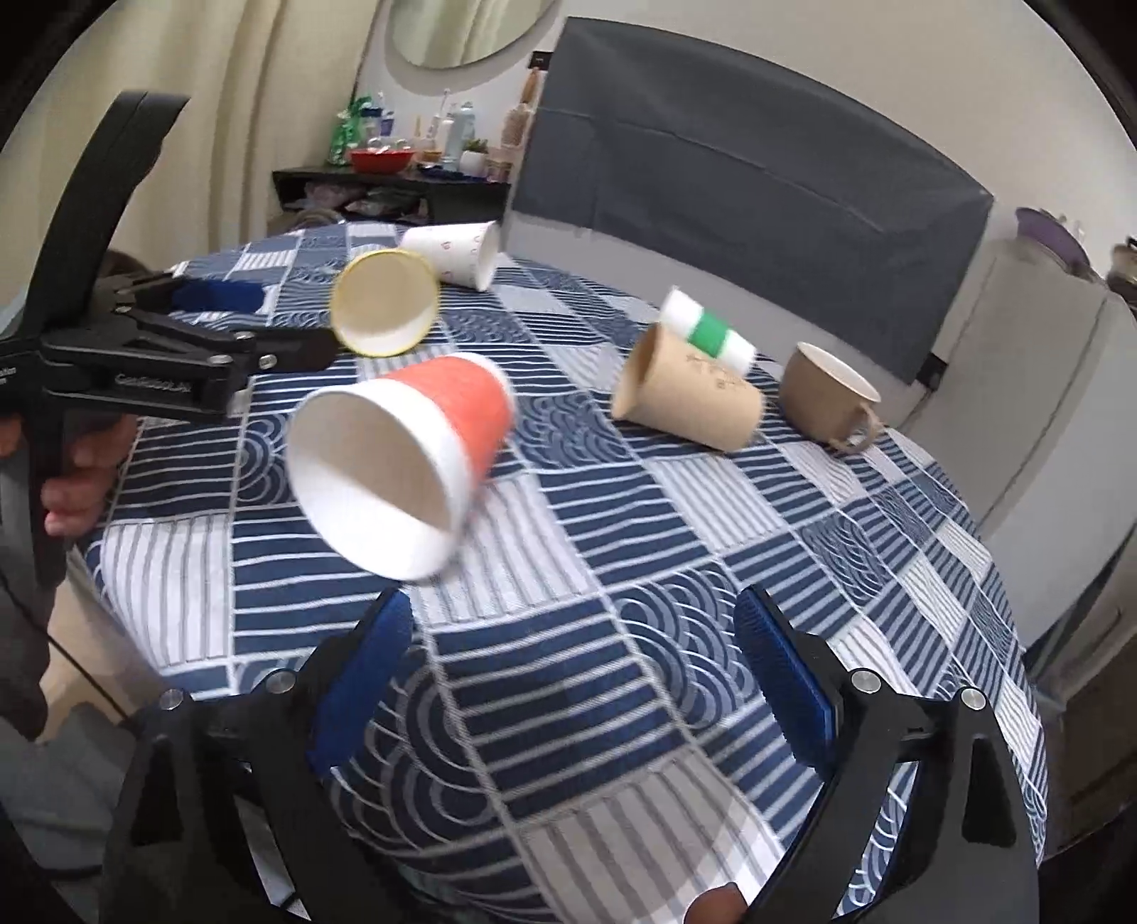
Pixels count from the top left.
[request] If the wrist camera rolled 180 degrees about its lens axis, on which side of the tan cup located at [673, 389] would the orange-banded paper cup located at [369, 502] appear, right or left? Format: JSON
[reply] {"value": "right"}
[request] Suppose each object is pasted where the other one was. Is the orange-banded paper cup located at [369, 502] now to the left or right of the tan cup located at [673, 389]? Format: JSON
[reply] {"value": "right"}
[request] A helper must lay a rope straight from the camera to one object. Which requires the longest rope, the tan cup located at [673, 389] or the orange-banded paper cup located at [369, 502]? Format: JSON
[reply] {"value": "the tan cup"}
